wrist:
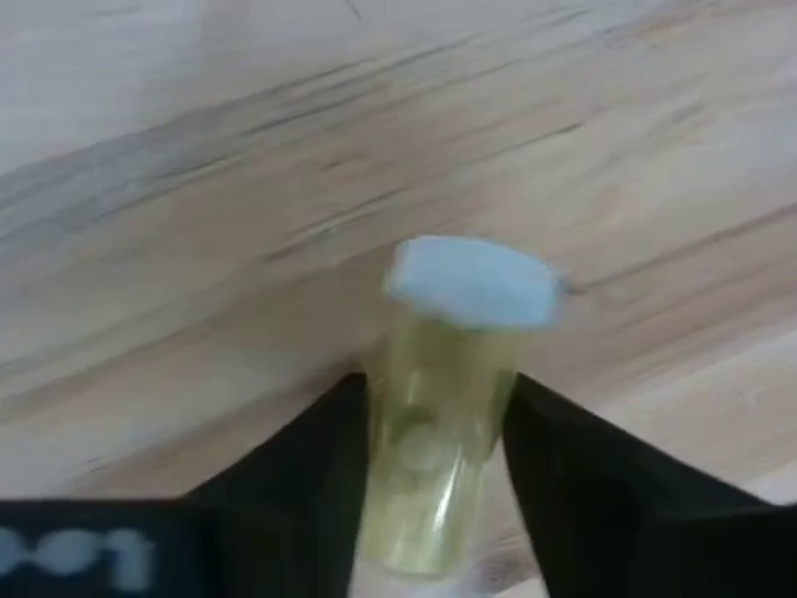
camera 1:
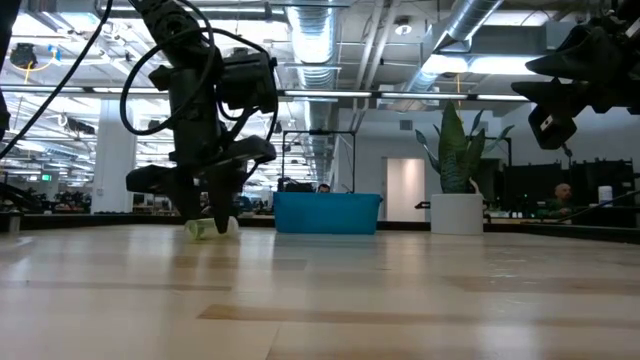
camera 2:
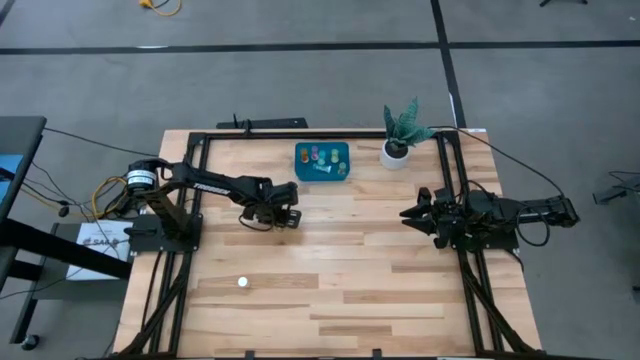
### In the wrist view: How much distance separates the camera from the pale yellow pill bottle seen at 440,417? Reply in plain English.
Around 97 mm.

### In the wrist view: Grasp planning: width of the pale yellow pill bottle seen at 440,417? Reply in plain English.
Around 27 mm across.

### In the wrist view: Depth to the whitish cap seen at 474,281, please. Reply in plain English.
93 mm, roughly.

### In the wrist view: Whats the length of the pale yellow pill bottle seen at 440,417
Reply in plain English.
Best guess, 64 mm.

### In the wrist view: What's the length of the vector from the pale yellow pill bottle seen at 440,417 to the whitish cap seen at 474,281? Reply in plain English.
Around 25 mm.

